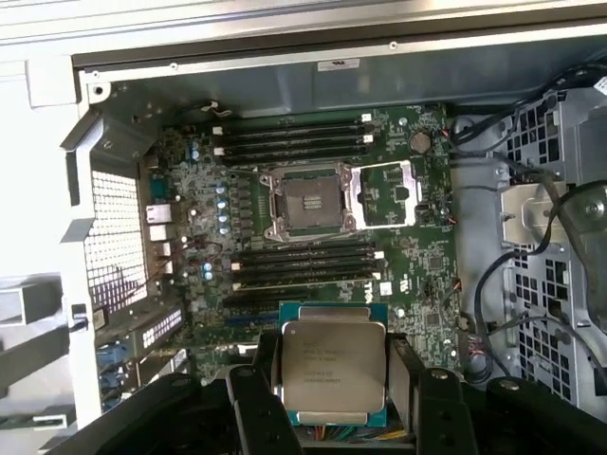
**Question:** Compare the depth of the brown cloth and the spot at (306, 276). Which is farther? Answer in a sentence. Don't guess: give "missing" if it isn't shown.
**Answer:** missing

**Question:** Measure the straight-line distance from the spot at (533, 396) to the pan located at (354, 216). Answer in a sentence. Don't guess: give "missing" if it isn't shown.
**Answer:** missing

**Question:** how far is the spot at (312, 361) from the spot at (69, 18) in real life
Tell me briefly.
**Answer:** Looks like 251 mm.

